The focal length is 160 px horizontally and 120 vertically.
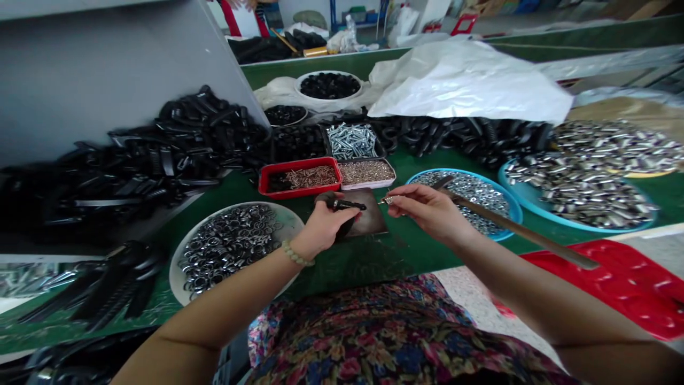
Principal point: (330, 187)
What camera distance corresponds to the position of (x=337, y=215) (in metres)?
0.259

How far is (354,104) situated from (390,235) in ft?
2.033

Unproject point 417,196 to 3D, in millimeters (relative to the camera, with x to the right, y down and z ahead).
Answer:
(132, 19, 249)

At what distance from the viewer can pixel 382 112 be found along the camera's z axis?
1.609 ft

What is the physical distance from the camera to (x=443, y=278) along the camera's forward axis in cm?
92.9

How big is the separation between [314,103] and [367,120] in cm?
21.5

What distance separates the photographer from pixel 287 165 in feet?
1.442

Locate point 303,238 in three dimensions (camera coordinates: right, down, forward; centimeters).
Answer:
(-3.9, 9.9, 24.0)

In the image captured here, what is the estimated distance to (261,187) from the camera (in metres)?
0.391

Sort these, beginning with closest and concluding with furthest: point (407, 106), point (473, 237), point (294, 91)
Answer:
point (473, 237) < point (407, 106) < point (294, 91)

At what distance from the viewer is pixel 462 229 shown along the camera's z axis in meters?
0.207

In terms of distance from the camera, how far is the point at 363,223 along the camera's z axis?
38.1 centimetres

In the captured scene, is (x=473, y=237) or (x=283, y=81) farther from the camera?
(x=283, y=81)

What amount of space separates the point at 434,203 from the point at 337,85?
0.736 metres

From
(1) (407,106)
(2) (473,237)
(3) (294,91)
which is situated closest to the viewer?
(2) (473,237)

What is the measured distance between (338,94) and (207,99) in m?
0.428

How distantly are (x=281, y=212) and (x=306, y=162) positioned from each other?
0.605 ft

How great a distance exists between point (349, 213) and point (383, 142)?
1.223 feet

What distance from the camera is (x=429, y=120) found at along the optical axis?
0.476 meters

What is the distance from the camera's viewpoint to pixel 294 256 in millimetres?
224

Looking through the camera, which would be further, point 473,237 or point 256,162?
point 256,162

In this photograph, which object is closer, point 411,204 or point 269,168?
point 411,204

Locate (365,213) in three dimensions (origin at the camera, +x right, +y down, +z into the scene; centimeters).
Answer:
(8.3, 8.1, 38.7)
